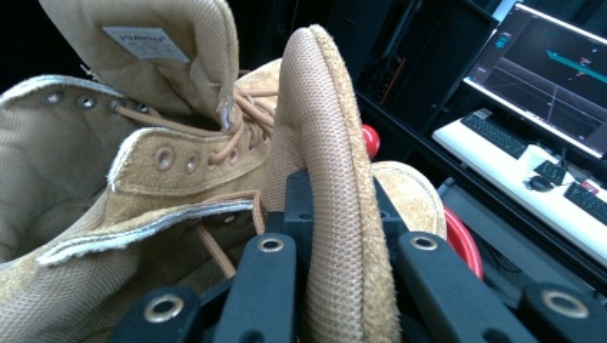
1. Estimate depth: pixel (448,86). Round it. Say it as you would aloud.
fifty-nine inches
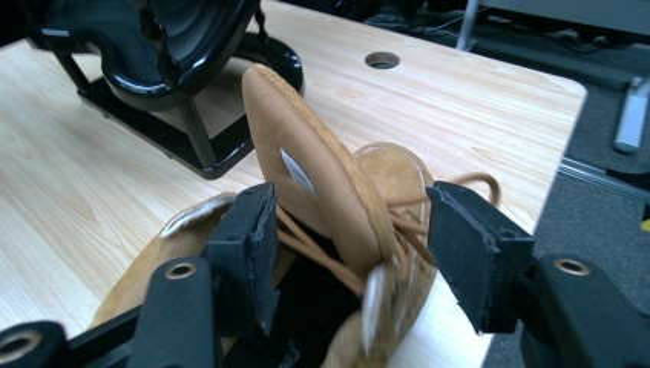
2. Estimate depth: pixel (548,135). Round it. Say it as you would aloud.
fourteen inches
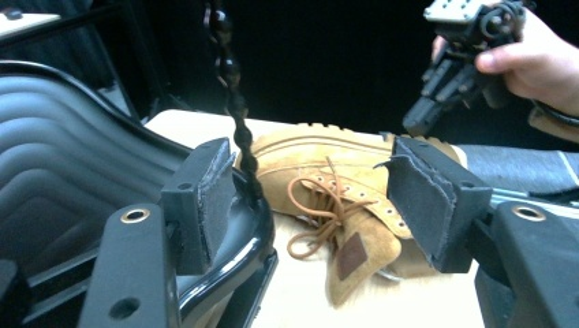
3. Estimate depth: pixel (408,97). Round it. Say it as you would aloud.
forty-six inches
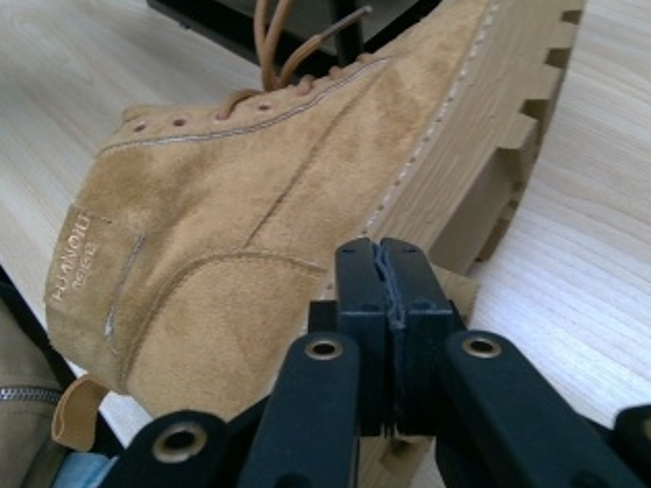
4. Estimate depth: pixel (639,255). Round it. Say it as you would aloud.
eight inches
